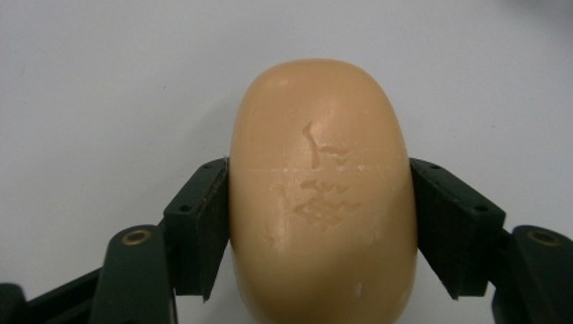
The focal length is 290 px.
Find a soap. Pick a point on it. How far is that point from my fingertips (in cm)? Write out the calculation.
Where the fingertips would meet: pixel (311, 181), depth ≈ 11.4 cm
Soap: pixel (323, 212), depth ≈ 7.6 cm
Ahead = object depth − fingertip depth = 7.6 − 11.4 = -3.8 cm
Right of the fingertips ≈ 0.0 cm
Down from the fingertips ≈ 0.6 cm
Distance = √(ahead² + right² + down²) = √((-3.8)² + 0.0² + 0.6²) = 3.8 cm
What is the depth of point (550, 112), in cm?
15.3
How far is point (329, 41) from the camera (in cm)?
16.9
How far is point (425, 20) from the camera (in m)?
0.175
